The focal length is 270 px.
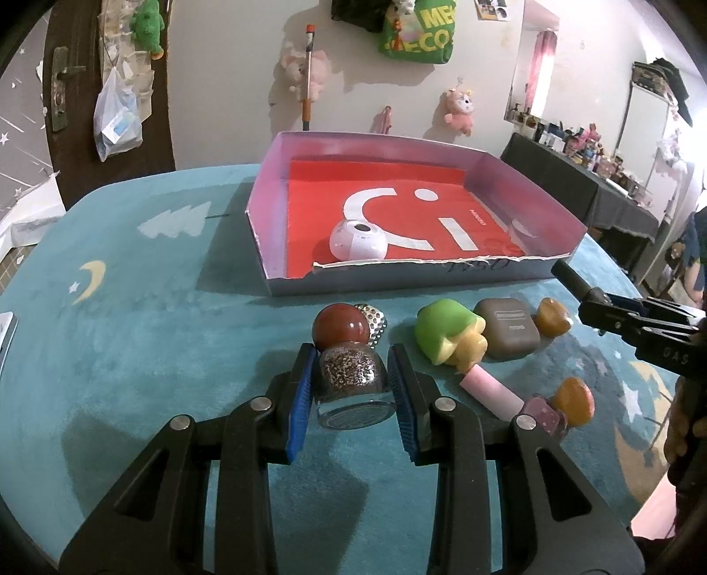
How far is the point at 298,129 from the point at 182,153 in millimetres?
611

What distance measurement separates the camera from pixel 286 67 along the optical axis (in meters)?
0.870

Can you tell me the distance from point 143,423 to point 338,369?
125 millimetres

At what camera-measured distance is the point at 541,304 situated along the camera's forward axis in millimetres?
192

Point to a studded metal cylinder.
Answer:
(374,320)

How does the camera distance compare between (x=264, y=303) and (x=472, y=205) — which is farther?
(x=472, y=205)

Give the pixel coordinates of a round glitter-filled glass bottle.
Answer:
(351,381)

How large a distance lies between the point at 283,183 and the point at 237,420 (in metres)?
0.308

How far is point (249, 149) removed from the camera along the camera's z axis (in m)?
1.149

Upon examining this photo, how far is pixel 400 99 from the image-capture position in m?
1.072

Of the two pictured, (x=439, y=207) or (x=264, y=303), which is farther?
(x=439, y=207)

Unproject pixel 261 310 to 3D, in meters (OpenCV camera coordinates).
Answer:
(-0.062, 0.019, 0.180)

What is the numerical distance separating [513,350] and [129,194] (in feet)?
1.700

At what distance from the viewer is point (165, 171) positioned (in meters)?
1.025

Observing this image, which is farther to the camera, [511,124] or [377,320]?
[511,124]

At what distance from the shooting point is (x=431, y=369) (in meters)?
0.158

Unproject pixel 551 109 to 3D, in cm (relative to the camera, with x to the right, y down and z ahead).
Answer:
(123.5, -106.6, 107.5)

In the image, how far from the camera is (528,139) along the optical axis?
1091mm

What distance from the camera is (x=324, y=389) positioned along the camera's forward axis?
93 millimetres
